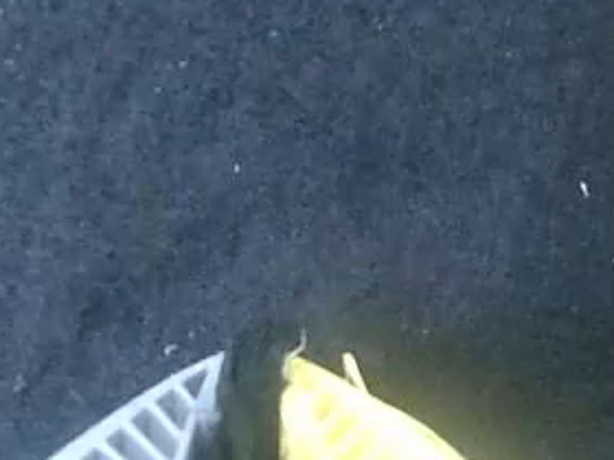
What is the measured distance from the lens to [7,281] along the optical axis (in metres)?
0.14

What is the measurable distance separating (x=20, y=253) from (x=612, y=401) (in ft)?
0.28

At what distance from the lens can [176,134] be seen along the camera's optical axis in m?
0.14

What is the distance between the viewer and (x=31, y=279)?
0.443ft

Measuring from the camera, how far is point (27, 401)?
0.13 meters

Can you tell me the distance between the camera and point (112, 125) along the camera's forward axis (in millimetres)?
137

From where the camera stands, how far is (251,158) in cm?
13.8

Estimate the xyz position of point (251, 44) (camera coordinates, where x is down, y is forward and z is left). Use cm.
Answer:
(-2.6, 14.0, 0.8)

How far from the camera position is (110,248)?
0.14m

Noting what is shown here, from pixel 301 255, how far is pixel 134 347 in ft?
0.09

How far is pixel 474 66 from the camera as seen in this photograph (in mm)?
141

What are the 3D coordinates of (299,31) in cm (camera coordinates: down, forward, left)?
(-2.8, 14.0, 0.1)

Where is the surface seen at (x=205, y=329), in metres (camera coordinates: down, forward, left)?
(0.014, 0.136, 0.014)

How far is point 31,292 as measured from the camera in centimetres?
13.5
